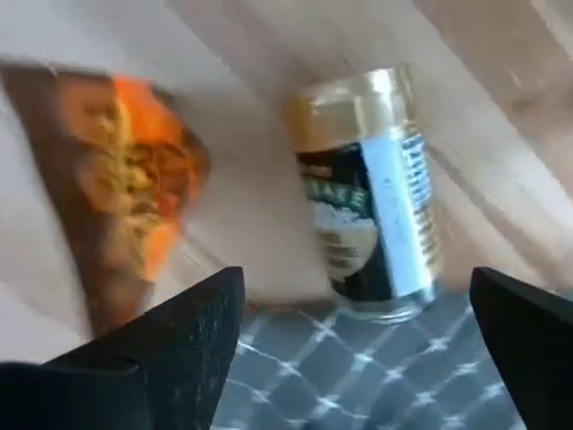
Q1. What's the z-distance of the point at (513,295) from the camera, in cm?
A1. Approximately 8.1 cm.

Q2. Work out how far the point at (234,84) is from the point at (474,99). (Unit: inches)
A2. Approximately 5.1 in.

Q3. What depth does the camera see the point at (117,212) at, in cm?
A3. Approximately 22.1 cm.

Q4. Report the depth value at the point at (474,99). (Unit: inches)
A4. Approximately 7.9 in.

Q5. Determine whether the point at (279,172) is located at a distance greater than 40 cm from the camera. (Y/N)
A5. N.

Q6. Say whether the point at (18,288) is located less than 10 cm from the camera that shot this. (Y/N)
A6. N.

